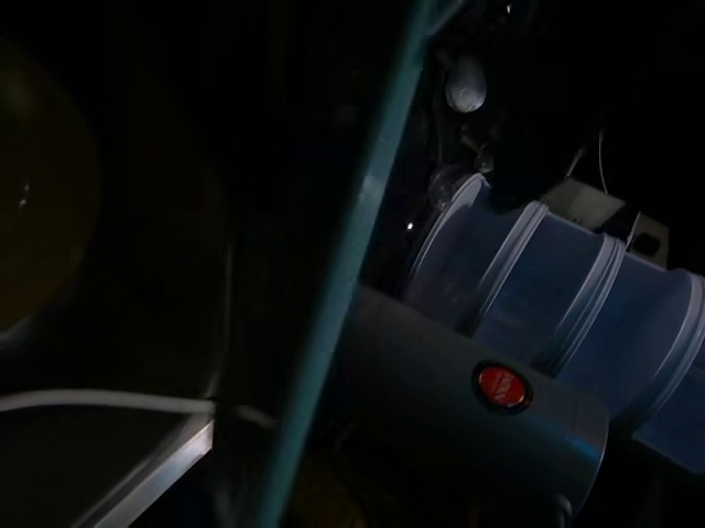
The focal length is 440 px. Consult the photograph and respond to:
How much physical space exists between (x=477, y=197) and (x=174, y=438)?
0.451 metres

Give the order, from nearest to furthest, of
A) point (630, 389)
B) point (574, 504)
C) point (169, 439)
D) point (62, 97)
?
point (62, 97) → point (574, 504) → point (169, 439) → point (630, 389)

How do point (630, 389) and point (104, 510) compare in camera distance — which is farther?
point (630, 389)

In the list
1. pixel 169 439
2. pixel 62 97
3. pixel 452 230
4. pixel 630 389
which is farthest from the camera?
pixel 452 230

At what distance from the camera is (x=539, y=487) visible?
309 millimetres

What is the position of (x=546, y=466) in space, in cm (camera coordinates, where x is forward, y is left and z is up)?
(31.0, -13.8, -13.6)

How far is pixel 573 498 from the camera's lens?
302mm

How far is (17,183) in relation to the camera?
26.8 cm

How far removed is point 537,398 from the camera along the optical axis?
0.339 metres

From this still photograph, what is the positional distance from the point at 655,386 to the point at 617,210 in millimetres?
435

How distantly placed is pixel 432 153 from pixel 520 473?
0.309m

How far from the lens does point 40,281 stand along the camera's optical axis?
0.299 meters

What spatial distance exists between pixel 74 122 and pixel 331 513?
14.47 inches

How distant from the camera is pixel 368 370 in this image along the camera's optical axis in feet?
1.186

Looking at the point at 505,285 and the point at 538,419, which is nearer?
the point at 538,419

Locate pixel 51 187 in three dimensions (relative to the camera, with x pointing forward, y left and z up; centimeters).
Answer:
(28.2, 19.6, 5.8)

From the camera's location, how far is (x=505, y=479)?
0.322 metres

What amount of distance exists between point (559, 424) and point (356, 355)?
0.163 metres

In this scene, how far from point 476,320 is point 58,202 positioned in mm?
440

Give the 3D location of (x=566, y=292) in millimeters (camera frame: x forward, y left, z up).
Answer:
(509, -250, -19)

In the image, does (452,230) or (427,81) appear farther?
(452,230)

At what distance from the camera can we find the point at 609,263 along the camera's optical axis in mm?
494

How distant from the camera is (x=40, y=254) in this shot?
0.963 ft
